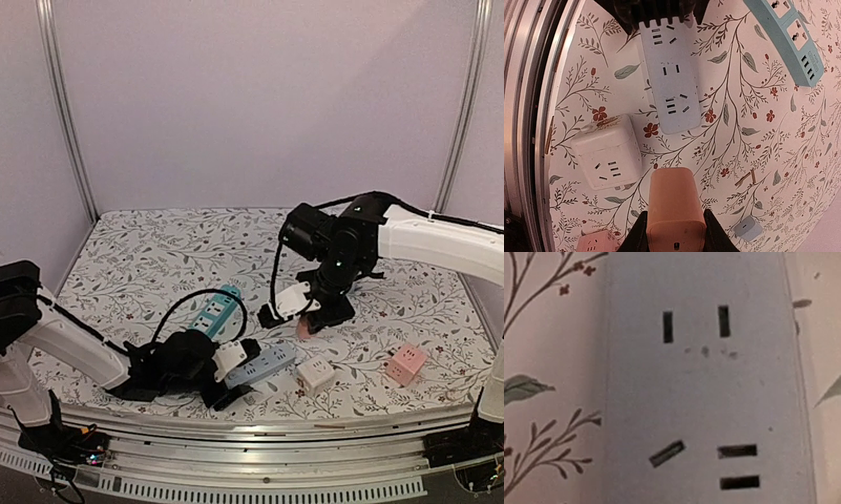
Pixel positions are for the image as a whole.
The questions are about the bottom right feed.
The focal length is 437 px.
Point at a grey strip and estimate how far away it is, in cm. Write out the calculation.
Position in the image: (708, 390)
Edge pixels: (606, 387), (803, 379)
Apparent size = sqrt((803 - 606)^2 + (387 - 379)^2) = 197 px
Actual size: about 4.2 cm
Distance from the camera = focal length * actual size / apparent size = 437 * 4.2 / 197 = 9.3 cm
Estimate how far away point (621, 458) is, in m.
0.087
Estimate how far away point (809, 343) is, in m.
0.119
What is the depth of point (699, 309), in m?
0.098
